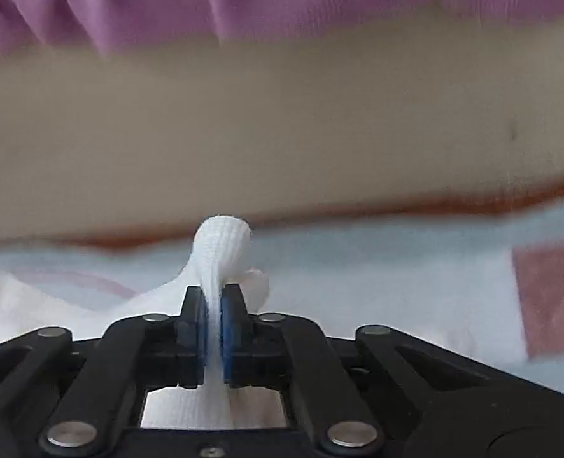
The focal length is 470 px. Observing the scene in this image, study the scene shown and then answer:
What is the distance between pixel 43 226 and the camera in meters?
0.36

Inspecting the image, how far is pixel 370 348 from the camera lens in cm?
9.1

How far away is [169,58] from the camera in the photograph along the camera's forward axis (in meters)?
0.24

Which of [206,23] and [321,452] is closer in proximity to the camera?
[321,452]

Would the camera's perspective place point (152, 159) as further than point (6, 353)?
Yes

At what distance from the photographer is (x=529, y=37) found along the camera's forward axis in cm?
20.7

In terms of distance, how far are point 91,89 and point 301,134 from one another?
133mm

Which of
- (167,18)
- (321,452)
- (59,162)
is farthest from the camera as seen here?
(59,162)

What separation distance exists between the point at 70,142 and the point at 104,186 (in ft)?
0.14

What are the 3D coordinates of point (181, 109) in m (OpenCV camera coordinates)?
(-0.059, -0.071, 0.268)

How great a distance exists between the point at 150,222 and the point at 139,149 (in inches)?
2.48

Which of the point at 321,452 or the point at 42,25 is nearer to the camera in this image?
the point at 321,452

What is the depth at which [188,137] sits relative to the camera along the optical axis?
282mm

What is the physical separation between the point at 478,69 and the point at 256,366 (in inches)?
7.92

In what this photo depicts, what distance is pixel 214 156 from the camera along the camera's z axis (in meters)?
0.29

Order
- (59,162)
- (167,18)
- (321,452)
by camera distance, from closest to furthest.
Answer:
1. (321,452)
2. (167,18)
3. (59,162)

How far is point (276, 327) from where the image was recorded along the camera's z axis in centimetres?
10.2

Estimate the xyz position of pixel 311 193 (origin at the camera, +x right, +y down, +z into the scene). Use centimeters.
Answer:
(1.9, -2.2, 29.6)

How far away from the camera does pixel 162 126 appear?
0.915ft

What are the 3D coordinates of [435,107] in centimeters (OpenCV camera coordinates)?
(8.6, -6.4, 24.2)

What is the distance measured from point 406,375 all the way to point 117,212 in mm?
296

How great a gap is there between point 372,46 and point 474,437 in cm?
20.6

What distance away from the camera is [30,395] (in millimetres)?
67
